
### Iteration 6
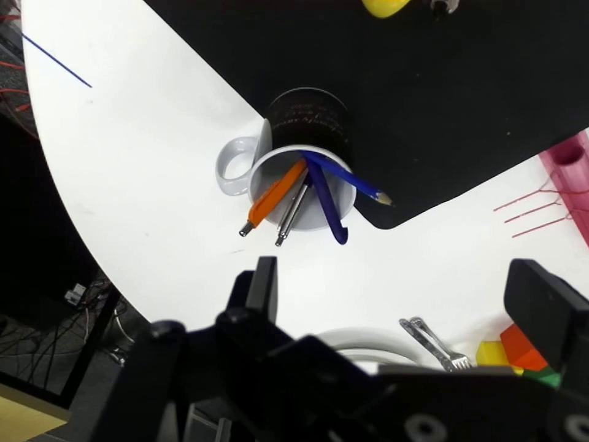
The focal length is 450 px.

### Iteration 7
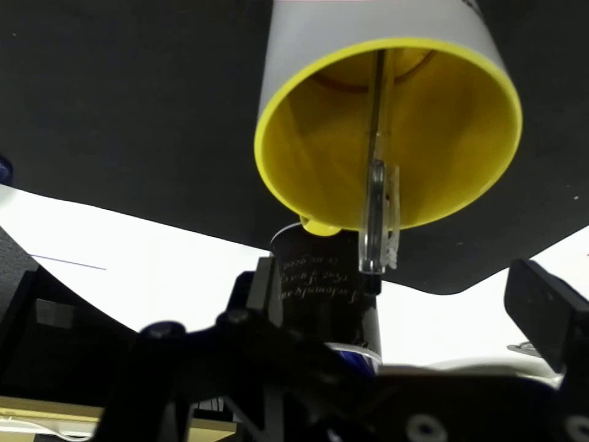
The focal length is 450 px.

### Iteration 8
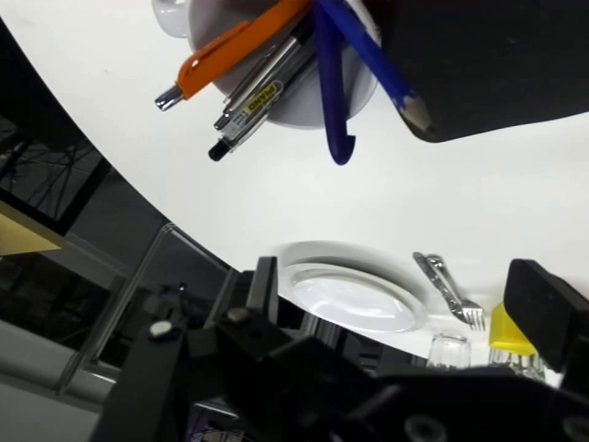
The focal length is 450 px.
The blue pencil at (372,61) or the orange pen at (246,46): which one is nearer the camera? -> The blue pencil.
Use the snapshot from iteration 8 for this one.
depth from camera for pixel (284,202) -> 512 mm.
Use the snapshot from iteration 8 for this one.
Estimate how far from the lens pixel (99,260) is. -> 3298 mm.
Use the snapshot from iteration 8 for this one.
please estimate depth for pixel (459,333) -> 685 mm.
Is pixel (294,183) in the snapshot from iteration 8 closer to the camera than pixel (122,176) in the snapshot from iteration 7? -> No.
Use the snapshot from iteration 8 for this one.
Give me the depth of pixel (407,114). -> 139 mm.
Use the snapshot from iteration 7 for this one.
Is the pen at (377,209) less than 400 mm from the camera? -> Yes.
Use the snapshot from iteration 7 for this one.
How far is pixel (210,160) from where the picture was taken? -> 292 mm.
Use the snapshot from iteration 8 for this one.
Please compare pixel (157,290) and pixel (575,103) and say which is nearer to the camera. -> Pixel (575,103).
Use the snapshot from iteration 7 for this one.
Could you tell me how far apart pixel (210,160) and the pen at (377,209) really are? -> 162 mm.
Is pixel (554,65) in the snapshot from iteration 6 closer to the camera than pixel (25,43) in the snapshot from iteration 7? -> No.
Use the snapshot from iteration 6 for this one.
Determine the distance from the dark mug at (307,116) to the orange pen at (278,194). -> 67 mm.
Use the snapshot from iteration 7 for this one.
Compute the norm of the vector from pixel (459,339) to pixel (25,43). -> 513 mm.
